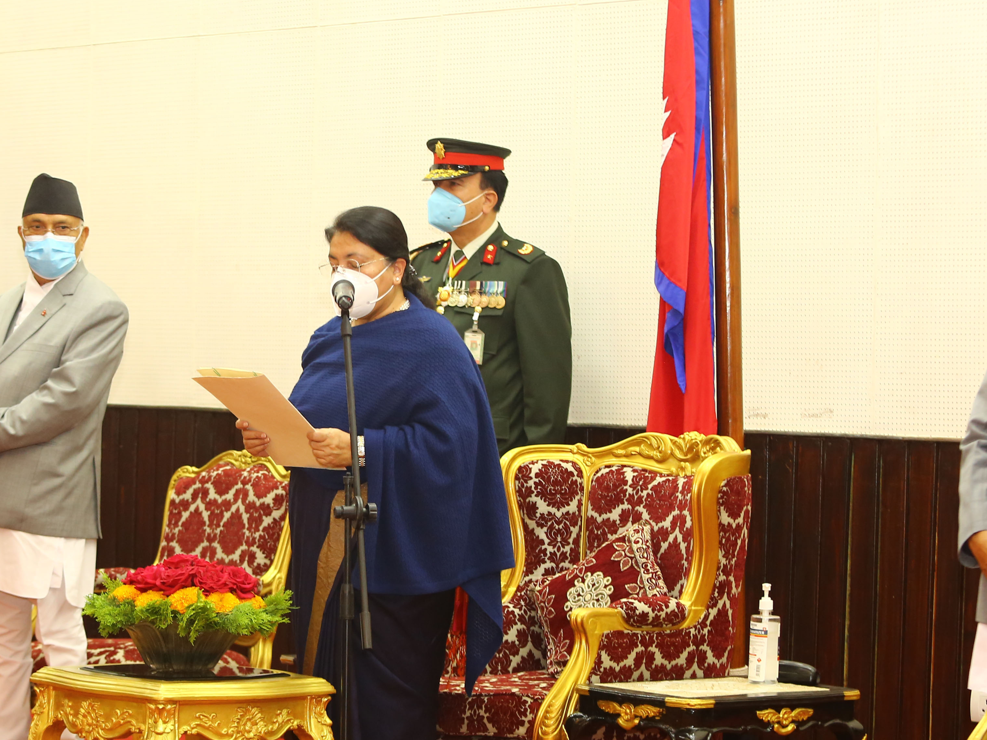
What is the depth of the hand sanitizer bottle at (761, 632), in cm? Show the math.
Edges: (766, 583), (761, 682)
Actual size ≈ 24.3 cm
Size in the image = √((766 - 761)² + (682 - 583)²) = 99 px
Focal length ≈ 2200 px
Distance from the camera = focal length × actual size / size in the image = 2200 × 24.3 / 99 = 540.0 cm
